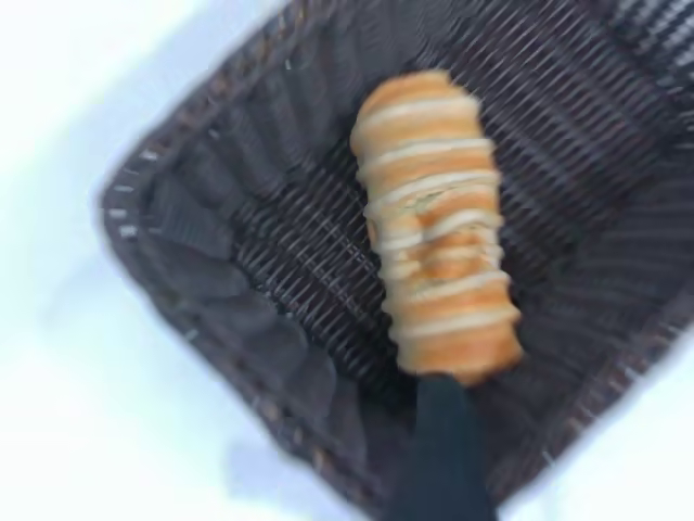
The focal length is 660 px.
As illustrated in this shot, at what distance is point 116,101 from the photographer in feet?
1.087

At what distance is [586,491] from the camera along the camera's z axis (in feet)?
1.004

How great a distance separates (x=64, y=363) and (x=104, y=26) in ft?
0.551

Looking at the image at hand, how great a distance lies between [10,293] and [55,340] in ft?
0.101

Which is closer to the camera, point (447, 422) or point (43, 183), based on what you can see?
point (447, 422)

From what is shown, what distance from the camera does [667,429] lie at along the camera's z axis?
12.26 inches

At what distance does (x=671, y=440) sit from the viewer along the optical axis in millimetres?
310

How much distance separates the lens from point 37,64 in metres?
0.331

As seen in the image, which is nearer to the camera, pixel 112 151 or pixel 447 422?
pixel 447 422

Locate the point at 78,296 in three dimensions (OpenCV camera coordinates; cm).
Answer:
(-12.9, 1.3, 31.4)

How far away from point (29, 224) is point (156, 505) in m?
0.144

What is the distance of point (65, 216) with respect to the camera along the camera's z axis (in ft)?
1.049

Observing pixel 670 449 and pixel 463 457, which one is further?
pixel 670 449

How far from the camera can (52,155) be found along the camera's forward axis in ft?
1.064

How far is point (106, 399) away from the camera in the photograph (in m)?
0.306

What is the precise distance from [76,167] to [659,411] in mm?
300

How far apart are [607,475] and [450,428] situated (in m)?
0.236

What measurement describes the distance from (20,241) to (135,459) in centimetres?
11.6

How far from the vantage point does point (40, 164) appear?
1.060ft

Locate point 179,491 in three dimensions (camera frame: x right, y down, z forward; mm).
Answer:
(-79, 101, 302)

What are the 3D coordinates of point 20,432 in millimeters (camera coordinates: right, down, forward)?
(-150, 74, 300)
